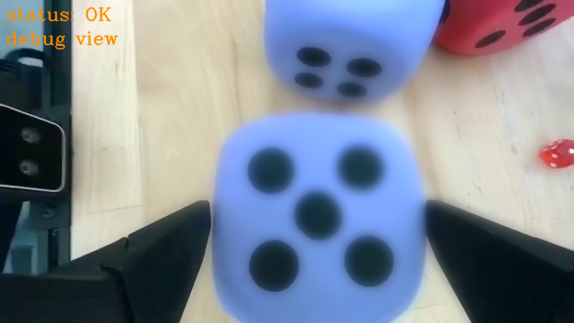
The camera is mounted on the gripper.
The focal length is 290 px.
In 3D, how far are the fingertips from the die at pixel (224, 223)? Distance from the fingertips to the die at pixel (224, 223): 3.4 centimetres.
